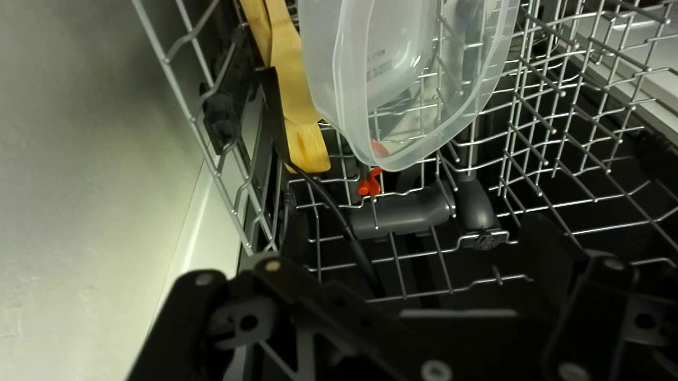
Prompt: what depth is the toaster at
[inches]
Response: I don't see the toaster anywhere in the frame.

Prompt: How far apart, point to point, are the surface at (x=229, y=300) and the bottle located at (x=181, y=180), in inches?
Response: The camera can't see the bottle from here.

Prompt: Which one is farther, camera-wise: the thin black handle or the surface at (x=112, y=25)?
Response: the thin black handle

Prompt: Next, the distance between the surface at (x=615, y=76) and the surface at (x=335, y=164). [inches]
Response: 13.7 in

